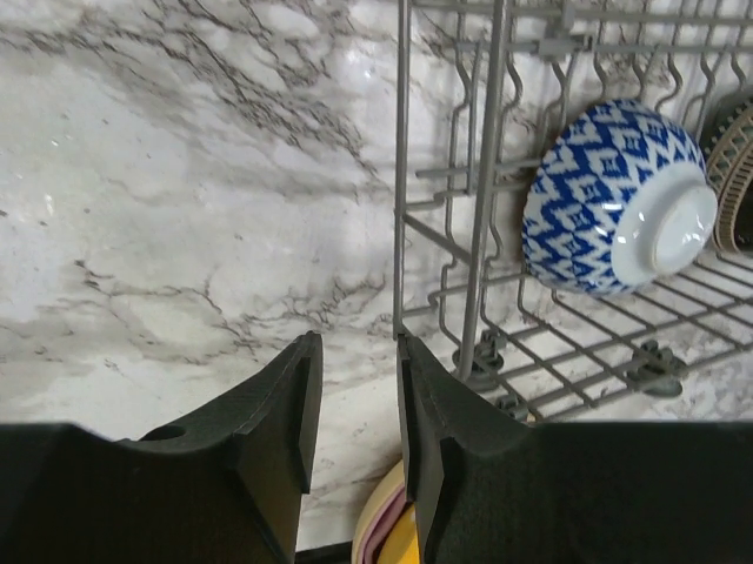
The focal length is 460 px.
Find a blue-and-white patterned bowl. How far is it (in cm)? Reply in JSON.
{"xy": [620, 212], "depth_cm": 22.7}
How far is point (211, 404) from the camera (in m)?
0.090
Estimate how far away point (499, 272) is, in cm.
29.5
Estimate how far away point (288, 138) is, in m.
0.206
